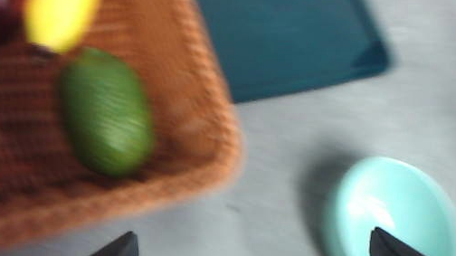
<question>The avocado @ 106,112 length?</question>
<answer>~9.0 centimetres</answer>
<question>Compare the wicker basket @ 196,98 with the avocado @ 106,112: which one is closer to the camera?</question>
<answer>the avocado</answer>
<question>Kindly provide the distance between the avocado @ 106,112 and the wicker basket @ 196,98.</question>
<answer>~6.6 centimetres</answer>
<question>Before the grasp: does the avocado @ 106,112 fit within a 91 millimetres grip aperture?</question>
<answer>yes</answer>
